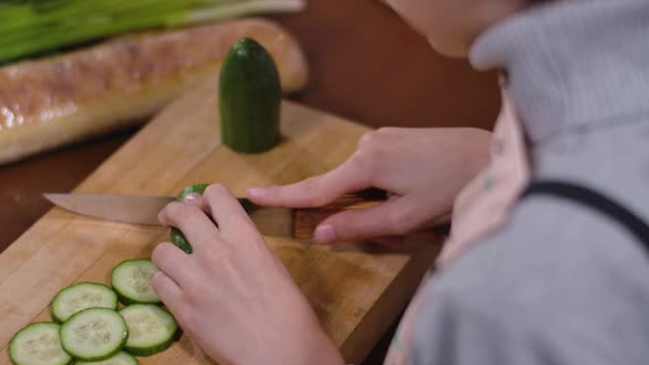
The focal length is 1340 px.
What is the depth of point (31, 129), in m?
1.056
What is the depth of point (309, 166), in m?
1.037
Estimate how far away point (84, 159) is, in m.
1.083
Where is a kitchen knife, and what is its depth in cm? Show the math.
Position in the image: (259, 213)
Edges: (47, 196), (383, 199)
Span in pixels = √((383 - 47)² + (199 - 196)²) = 336 px
Actual span ≈ 24.0 cm
Distance = focal length × actual span / span in pixels = 1340 × 24.0 / 336 = 95.7 cm
